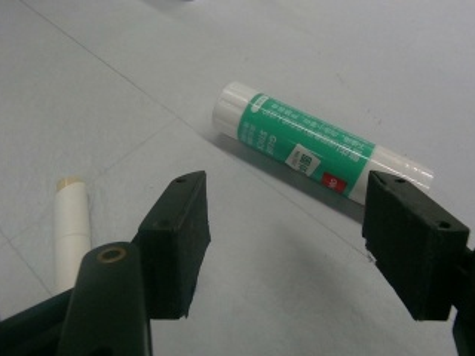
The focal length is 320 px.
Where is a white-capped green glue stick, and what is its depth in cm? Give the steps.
Location: (319, 150)
Opposite edges: (308, 176), (332, 125)
Apparent span = sqrt((332 - 308)^2 + (176 - 125)^2) = 56 px
True span ≈ 2.4 cm
Depth = focal length * true span / apparent span = 320 * 2.4 / 56 = 13.7 cm
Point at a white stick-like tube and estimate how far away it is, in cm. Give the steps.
Location: (71, 215)
Opposite edges: (54, 235), (89, 235)
Apparent span = 89 - 54 = 35 px
True span ≈ 1.3 cm
Depth = focal length * true span / apparent span = 320 * 1.3 / 35 = 11.9 cm
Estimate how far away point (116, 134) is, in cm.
16.3
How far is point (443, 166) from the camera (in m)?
0.161
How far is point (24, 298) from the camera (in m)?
0.121
